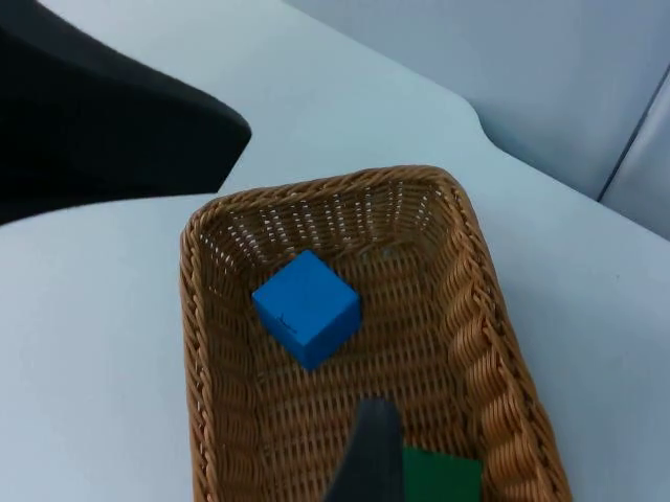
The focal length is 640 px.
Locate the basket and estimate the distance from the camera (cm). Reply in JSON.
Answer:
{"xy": [486, 334], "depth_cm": 38.6}

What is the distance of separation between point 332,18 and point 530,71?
0.653 feet

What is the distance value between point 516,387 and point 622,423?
10.2cm

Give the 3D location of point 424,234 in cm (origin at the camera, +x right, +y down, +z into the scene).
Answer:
(6.5, -2.5, 45.8)

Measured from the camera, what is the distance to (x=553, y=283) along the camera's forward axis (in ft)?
1.515

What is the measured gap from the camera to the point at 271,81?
570mm

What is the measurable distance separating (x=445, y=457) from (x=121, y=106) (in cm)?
28.7

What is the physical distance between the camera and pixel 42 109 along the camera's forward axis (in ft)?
0.333

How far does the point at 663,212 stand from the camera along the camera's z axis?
49.9cm

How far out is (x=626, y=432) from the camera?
0.411 m

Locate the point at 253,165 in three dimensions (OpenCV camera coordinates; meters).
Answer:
(-0.066, -0.086, 0.527)

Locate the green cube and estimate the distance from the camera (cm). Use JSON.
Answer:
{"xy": [442, 476], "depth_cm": 34.4}

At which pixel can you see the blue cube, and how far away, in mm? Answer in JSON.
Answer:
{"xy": [306, 307], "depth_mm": 396}

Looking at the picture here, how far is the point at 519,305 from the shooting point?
455 millimetres

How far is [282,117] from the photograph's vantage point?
0.549m

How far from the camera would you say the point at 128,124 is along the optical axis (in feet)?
0.413

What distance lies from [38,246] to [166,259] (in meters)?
0.104

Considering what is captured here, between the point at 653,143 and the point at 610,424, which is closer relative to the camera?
the point at 610,424

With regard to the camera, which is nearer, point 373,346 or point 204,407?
point 204,407

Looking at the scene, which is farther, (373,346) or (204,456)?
(373,346)
